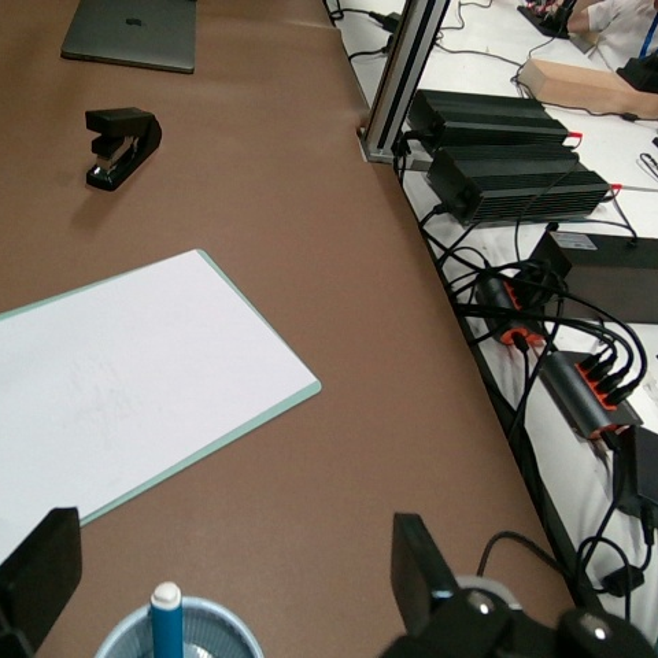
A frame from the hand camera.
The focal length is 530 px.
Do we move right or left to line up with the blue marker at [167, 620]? Left
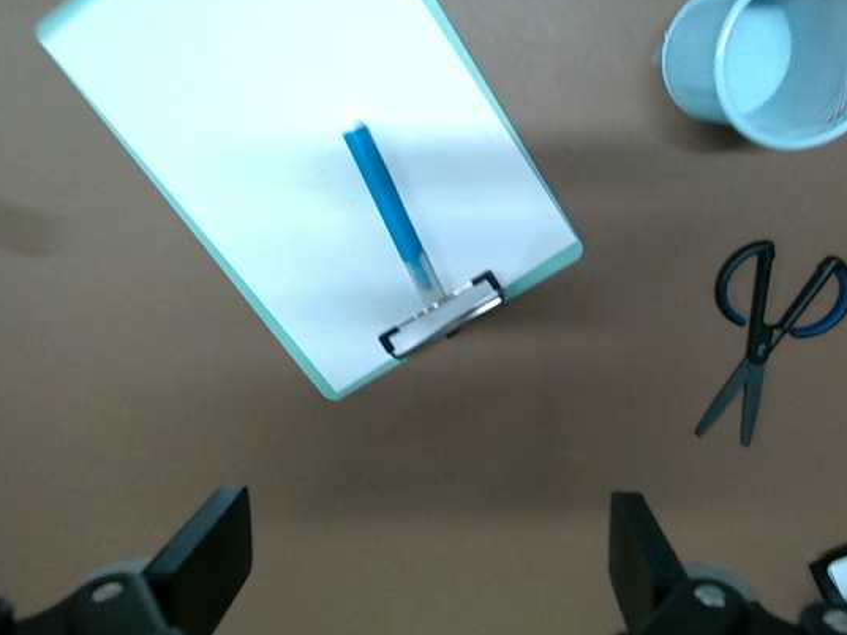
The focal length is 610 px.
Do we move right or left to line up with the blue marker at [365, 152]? Left
